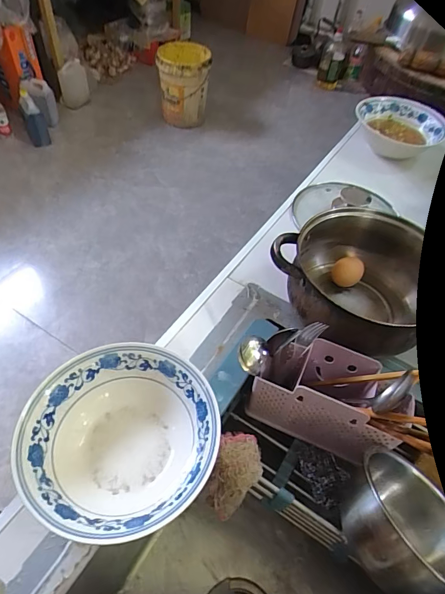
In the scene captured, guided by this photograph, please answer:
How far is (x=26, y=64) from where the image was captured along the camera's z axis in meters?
2.205

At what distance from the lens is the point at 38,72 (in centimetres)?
227.6

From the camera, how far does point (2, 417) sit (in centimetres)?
122.1

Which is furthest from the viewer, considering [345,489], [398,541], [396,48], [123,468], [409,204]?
[396,48]

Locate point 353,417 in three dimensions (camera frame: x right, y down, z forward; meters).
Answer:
(0.148, 0.137, 0.435)

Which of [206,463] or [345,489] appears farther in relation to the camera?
[345,489]

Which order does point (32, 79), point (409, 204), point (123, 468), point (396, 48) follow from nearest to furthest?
1. point (123, 468)
2. point (409, 204)
3. point (396, 48)
4. point (32, 79)

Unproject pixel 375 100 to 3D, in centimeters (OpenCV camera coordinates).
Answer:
(35.2, -45.1, 90.8)

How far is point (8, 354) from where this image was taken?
138.4 cm

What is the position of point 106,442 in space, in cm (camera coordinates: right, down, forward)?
(-13.1, 16.5, 43.1)

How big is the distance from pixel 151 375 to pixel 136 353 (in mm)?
33

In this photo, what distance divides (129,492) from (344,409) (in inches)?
9.81

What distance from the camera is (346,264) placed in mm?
596

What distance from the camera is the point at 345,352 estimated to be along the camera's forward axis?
48.2 centimetres

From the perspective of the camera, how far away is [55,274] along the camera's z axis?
1658 millimetres

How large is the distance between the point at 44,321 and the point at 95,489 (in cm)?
123.7

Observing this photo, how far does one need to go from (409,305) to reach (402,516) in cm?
27.3

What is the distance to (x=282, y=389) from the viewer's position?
0.460 metres

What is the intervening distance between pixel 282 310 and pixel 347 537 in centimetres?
29.4

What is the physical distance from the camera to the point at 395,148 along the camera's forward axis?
845 millimetres

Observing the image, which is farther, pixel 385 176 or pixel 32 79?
pixel 32 79

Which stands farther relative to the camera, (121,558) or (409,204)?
(409,204)

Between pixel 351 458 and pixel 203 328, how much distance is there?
264mm
